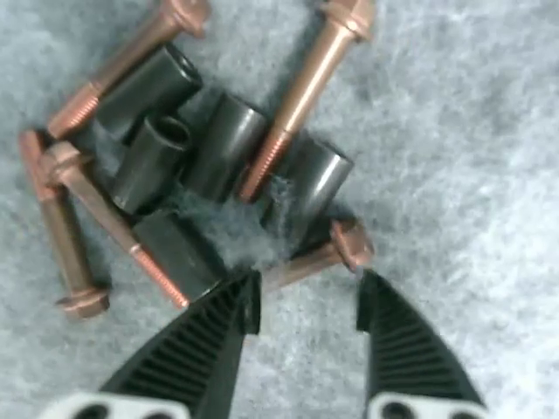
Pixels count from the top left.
The real-world distance between the point at (453, 381) and the sleeves near (225, 147) is approximately 8.9 centimeters.
In the depth comparison of the point at (314, 35) and the point at (67, 384), the closer one is the point at (314, 35).
Seen from the camera, the sleeves near (225, 147) lies at a depth of 12.6 centimeters.
From the lens, the point at (80, 376) is about 16.7 centimeters away.
From the viewpoint of this photo, the point at (347, 92) is 12.6 centimeters away.
The point at (466, 92) has a depth from the camera of 12.0 centimeters.
